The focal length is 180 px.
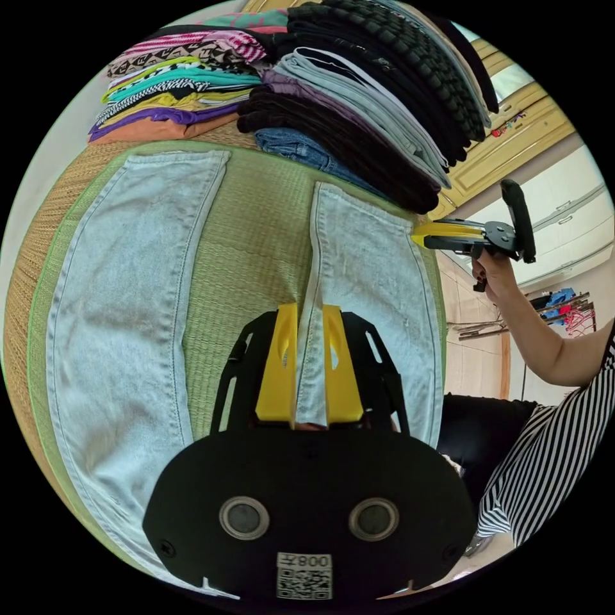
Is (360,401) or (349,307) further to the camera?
(349,307)

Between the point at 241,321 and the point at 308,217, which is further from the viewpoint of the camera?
the point at 308,217

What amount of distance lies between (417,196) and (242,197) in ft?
1.074

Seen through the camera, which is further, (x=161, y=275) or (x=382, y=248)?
(x=382, y=248)

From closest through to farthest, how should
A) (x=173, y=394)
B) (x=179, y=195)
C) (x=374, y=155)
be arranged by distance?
(x=173, y=394), (x=179, y=195), (x=374, y=155)

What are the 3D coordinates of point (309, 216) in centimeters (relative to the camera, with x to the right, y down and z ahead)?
(-0.2, -13.2, 22.5)

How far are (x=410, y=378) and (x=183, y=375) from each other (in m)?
0.260

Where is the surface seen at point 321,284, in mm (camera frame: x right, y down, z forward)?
(12, -33, 198)

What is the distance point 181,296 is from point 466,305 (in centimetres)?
258.6

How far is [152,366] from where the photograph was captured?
0.122m

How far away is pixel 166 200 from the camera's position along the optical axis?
0.158 meters

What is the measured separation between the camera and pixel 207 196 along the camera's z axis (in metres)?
0.179

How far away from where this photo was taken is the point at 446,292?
158.2 cm

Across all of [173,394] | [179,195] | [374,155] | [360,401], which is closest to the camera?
[360,401]

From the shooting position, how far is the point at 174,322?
14.0 cm

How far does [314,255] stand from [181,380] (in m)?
0.189

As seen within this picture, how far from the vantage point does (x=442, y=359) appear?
0.243 metres

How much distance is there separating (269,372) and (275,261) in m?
0.143

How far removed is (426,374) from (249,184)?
0.368 meters

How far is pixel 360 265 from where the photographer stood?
227mm

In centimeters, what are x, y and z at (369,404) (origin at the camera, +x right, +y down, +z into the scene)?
(2.4, 3.6, 6.5)

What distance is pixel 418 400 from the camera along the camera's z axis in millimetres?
206

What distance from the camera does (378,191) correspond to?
286mm
